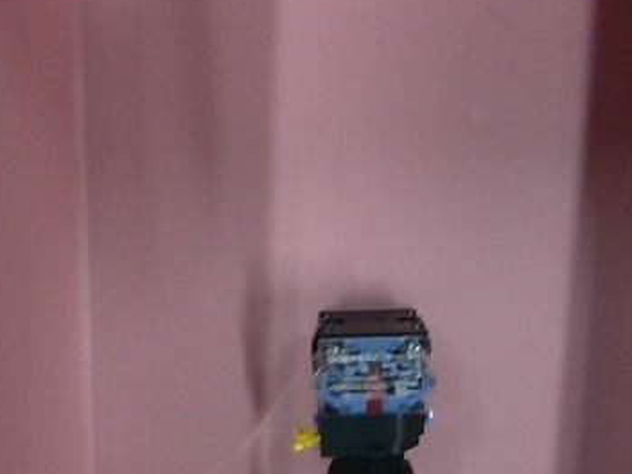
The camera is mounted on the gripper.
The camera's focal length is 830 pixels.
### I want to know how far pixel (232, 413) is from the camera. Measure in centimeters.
Around 27.7 centimeters.

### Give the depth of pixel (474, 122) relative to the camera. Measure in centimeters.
Around 26.2 centimeters.

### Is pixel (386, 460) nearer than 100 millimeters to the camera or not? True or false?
False.

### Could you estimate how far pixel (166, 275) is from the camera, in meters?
Around 0.266 meters.

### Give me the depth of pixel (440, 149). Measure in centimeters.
Around 26.3 centimeters.

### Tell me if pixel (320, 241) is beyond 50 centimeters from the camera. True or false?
False.

